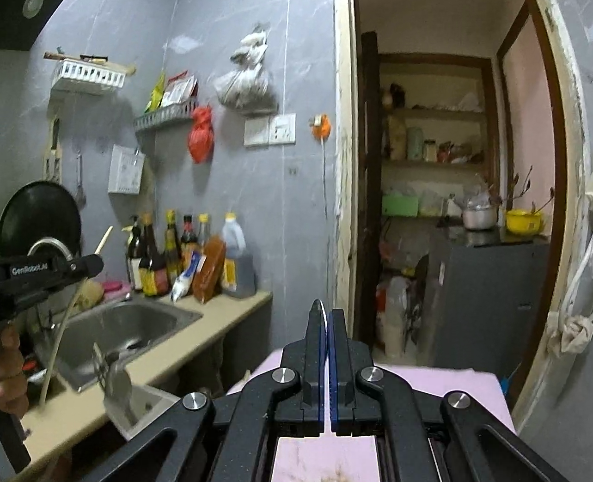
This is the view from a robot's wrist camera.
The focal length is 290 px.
**Point 457,54 — depth, in metres? Roughly is fine. Answer in a sentence.**
The range from the camera to point 457,54 is 1.5 m.

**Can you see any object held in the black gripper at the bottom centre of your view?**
No, I can't clearly see any object held in it.

**Which of these two is further from the camera: point 130,363, the pink desk at 447,384? Answer in a sentence.**
From the camera's viewpoint, the farther of point 130,363 and the pink desk at 447,384 is point 130,363.

**Roughly how far is the pink desk at 447,384 from point 153,237 in the actual scene, in metres? Roughly is fine. Answer in a sentence.**
The pink desk at 447,384 and point 153,237 are 0.9 m apart.

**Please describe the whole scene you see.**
This is a kitchen with grey walls, a metal sink in a counter on the left, and bottles lined up against the wall. A pink-topped table stands ahead, and a doorway on the right leads to an area with shelves and a dark grey cabinet with a pot and a yellow bowl on top. A hand at the left edge holds another black device.

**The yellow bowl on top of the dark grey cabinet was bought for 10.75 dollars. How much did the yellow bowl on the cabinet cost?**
10.75 dollars

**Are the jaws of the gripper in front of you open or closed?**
The jaws are closed or very nearly closed.

